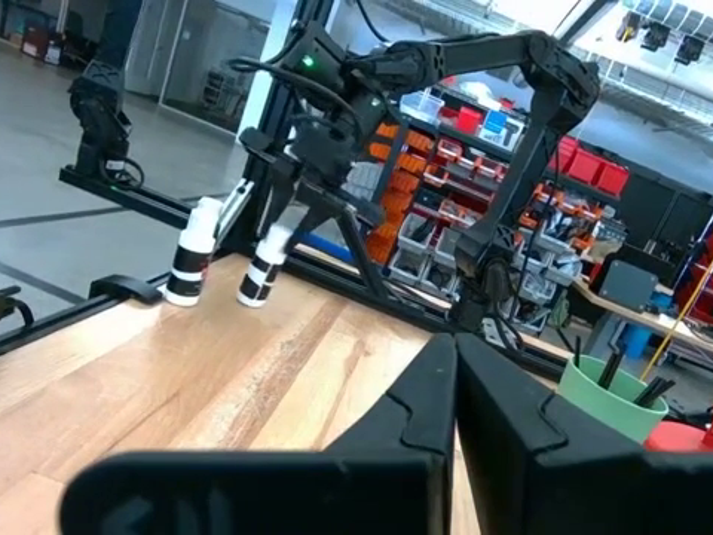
Prompt: What depth does the camera see pixel (268, 324) at?
A. 0.84 meters
B. 0.55 meters
Response: B. 0.55 meters

Prompt: Can you tell how much farther the camera is from pixel (207, 36) than from pixel (538, 98)?
A. 4.09 meters
B. 1.89 meters
Response: A. 4.09 meters

Prompt: What is the distance between the camera and pixel (652, 42)?
A. 17.65 meters
B. 38.53 meters
C. 3.71 meters
D. 8.09 meters
Response: C. 3.71 meters

Prompt: Of the two, pixel (14, 231) and pixel (682, 164), which is closest to the camera?
A. pixel (682, 164)
B. pixel (14, 231)
Response: B. pixel (14, 231)

Prompt: Give me the depth of pixel (101, 357).
A. 0.27 meters
B. 0.39 meters
C. 0.19 meters
Response: B. 0.39 meters

Prompt: Pixel (207, 36) from pixel (268, 324), distance?
A. 8.11 meters
B. 4.91 meters
Response: B. 4.91 meters

